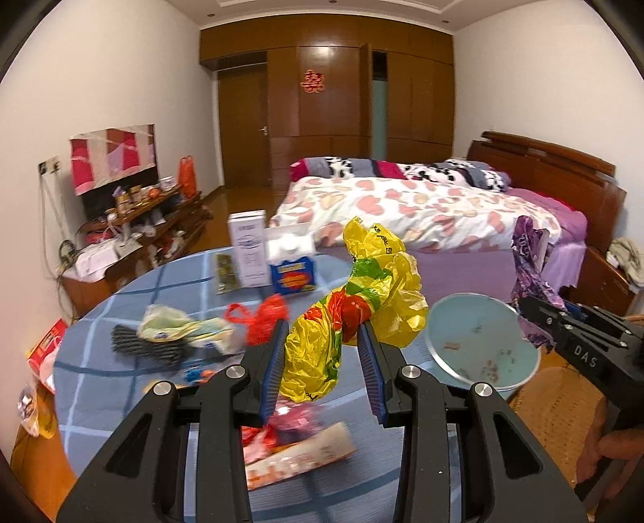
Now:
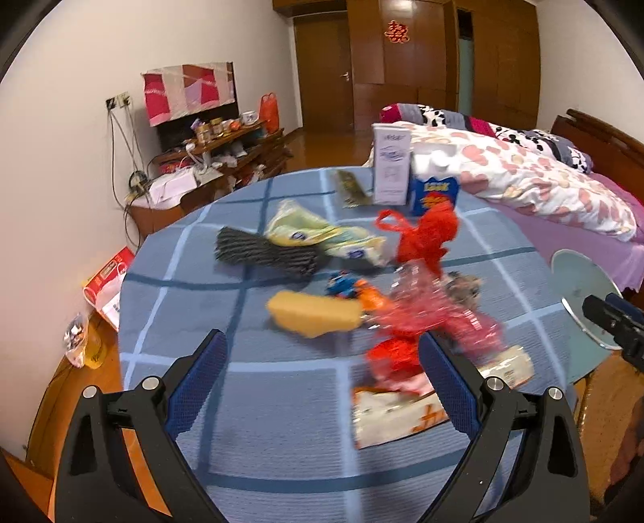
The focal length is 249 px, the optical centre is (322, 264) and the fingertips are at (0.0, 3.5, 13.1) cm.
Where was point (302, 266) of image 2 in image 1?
[168, 359]
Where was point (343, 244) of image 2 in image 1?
[201, 337]
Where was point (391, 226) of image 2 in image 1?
[237, 319]
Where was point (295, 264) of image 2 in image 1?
[163, 357]
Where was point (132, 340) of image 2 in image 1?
[65, 416]
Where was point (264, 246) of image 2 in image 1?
[142, 342]
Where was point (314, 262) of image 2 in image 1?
[177, 355]
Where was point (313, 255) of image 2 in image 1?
[176, 349]
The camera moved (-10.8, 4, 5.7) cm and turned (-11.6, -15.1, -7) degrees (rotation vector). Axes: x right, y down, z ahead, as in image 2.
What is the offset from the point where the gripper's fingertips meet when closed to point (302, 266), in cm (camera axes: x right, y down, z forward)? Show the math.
In image 1: (168, 359)
Lens distortion: too large to triangulate
Estimated depth ≈ 26.1 cm
Right of the camera = (x - centre x) × depth / focal length = (302 - 322) × 26.1 / 249 = -2.1 cm
Down from the camera = (y - centre y) × depth / focal length = (266 - 264) × 26.1 / 249 = 0.2 cm
Offset = (right, down, depth) - fingertips = (-2.1, 0.2, 26.1) - (0.0, 3.5, 13.1) = (-2.1, -3.3, 13.0) cm
Is that point where the fingertips would close? no
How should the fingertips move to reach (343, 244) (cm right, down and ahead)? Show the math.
In image 1: (201, 337)
Lens distortion: too large to triangulate
Estimated depth ≈ 27.8 cm
Right of the camera = (x - centre x) × depth / focal length = (343 - 322) × 27.8 / 249 = 2.3 cm
Down from the camera = (y - centre y) × depth / focal length = (244 - 264) × 27.8 / 249 = -2.2 cm
Offset = (right, down, depth) - fingertips = (2.3, -2.2, 27.8) - (0.0, 3.5, 13.1) = (2.3, -5.7, 14.7) cm
Is that point where the fingertips would close? no
